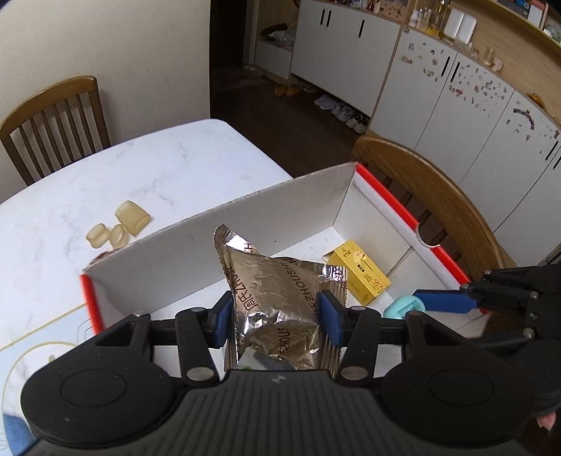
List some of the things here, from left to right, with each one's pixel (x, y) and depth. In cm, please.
- beige plastic cap: [99, 234]; 28.3 cm
- beige plastic cap: [134, 218]; 30.4 cm
- white cardboard box: [176, 267]; 22.3 cm
- shoe: [280, 89]; 224.2 cm
- shoe: [293, 90]; 225.9 cm
- white cabinet: [311, 28]; 173.0 cm
- shoe: [338, 106]; 205.6 cm
- shoe: [344, 115]; 200.7 cm
- shoe: [352, 121]; 195.1 cm
- shoe: [360, 128]; 192.3 cm
- white cabinet: [361, 74]; 165.1 cm
- small yellow box: [366, 281]; 26.8 cm
- white cabinet: [421, 65]; 124.5 cm
- white cabinet: [472, 100]; 108.9 cm
- wooden chair: [478, 247]; 36.8 cm

